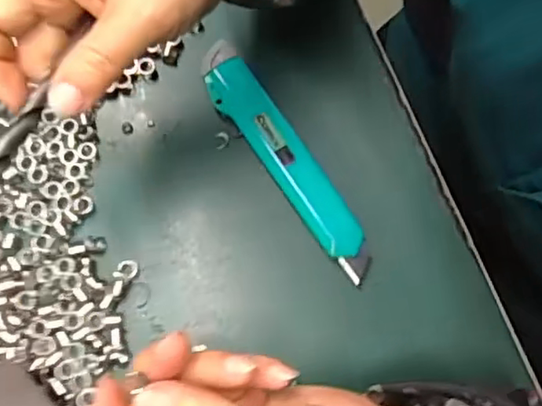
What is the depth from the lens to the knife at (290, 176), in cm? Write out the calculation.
Opposite edges: (208, 54), (366, 273)
Actual size parallel to the image plane: about 15.9 cm
Size in the image = sqrt((366 - 208)^2 + (273 - 54)^2) = 270 px
Focal length: about 610 px
Distance = focal length * actual size / size in the image = 610 * 15.9 / 270 = 35.9 cm
